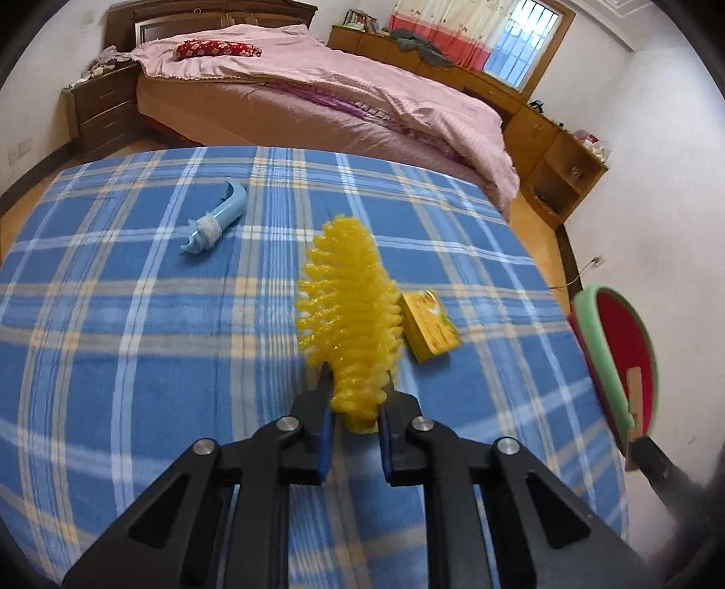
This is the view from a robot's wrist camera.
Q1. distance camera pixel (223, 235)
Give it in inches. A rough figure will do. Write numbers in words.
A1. Seven inches

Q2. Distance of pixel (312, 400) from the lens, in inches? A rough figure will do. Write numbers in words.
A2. Four inches

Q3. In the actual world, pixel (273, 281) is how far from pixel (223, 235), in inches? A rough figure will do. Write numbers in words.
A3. Two inches

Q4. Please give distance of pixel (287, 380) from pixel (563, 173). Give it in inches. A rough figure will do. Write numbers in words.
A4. One hundred ten inches

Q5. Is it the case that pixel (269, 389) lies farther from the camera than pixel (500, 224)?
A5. No

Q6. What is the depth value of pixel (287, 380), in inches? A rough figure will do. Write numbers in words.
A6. Five inches

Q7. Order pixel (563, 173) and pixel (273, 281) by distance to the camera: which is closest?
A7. Pixel (273, 281)

